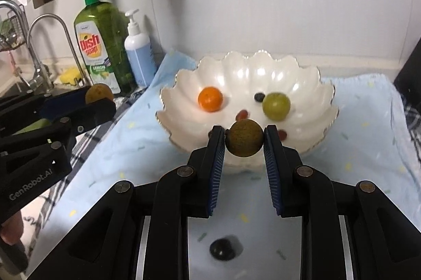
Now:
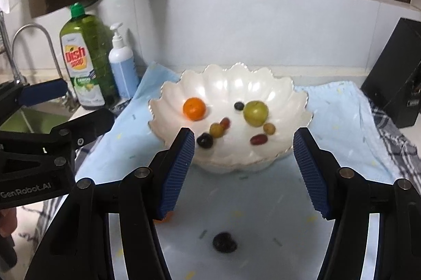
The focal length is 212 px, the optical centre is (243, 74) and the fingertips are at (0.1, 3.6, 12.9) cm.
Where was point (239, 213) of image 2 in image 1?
[245, 218]
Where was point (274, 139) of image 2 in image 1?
[294, 136]
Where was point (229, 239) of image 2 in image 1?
[227, 247]
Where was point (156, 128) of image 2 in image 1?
[164, 119]
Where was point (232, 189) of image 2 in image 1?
[241, 191]
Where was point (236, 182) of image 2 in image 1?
[246, 183]
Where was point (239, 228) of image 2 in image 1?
[243, 235]
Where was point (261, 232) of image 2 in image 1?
[265, 241]
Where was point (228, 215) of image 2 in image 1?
[233, 220]
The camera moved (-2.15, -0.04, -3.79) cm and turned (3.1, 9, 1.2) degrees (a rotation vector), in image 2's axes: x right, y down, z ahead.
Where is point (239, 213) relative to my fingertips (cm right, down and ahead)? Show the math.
Match in image 1: (245, 218)
Lens distortion: too large to triangulate
Depth ≈ 24.1 cm
Right of the camera ≈ -0.7 cm
Down from the camera ≈ 18.8 cm
Offset = (right, down, depth) - fingertips = (-0.7, 18.8, 24.1) - (0.1, 3.6, 12.9) = (-0.8, 15.2, 11.2) cm
Is that point where the fingertips would close? no
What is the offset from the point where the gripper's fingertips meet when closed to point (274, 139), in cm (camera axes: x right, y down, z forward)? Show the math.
Match in image 1: (294, 136)
Lens distortion: too large to triangulate
Depth ≈ 35.0 cm
Right of the camera ≈ 5.2 cm
Down from the camera ≈ 11.2 cm
Offset = (right, down, depth) - fingertips = (5.2, 11.2, 35.0) - (0.1, 3.6, 12.9) = (5.1, 7.6, 22.1) cm
Is that point where the fingertips would close? no
